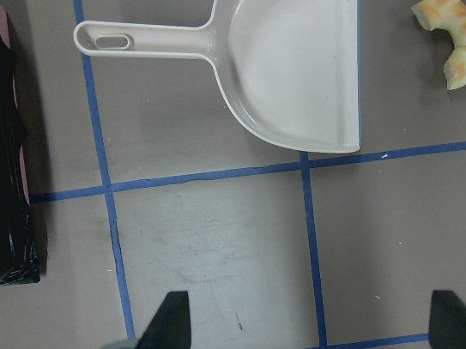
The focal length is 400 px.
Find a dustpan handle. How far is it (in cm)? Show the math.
Position in the image: (98, 39)
Endpoints: (73, 37), (213, 43)
Size in pixels = √((213 − 73)² + (43 − 37)²) = 140 px
True size ≈ 12.9 cm
Depth = focal length × true size / size in pixels = 400 × 12.9 / 140 = 36.9 cm
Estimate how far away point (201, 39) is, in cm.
40.4
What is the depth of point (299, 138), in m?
0.476
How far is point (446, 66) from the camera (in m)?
0.459
